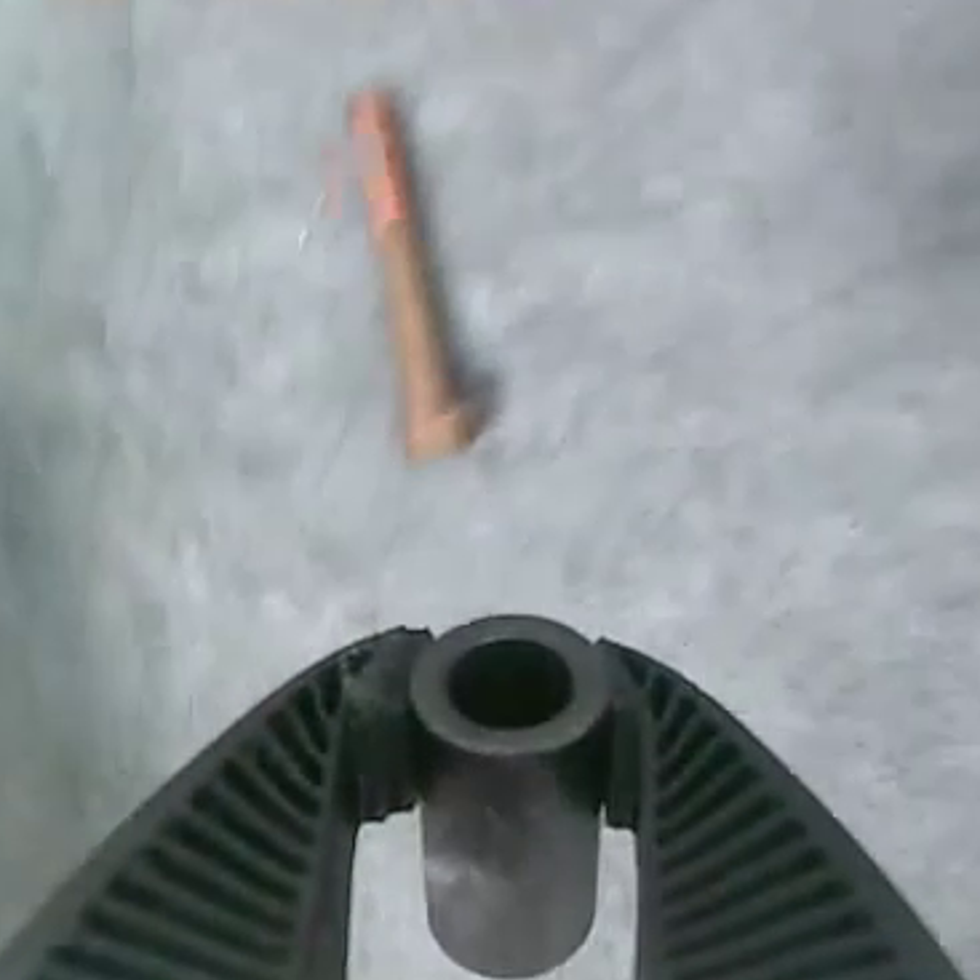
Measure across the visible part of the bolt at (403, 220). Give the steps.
Actual span ~ 8.0 cm
Opposite edges: (381, 90), (445, 456)
Span in pixels = sqrt((445 - 381)**2 + (456 - 90)**2) = 372 px
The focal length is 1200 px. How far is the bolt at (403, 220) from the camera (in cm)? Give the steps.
Distance = focal length * actual span / span in pixels = 1200 * 8.0 / 372 = 25.8 cm
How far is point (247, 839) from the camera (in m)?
0.10
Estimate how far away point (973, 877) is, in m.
0.27
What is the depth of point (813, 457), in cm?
26.2
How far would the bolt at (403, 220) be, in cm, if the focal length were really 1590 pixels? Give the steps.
Distance = focal length * actual span / span in pixels = 1590 * 8.0 / 372 = 34.2 cm
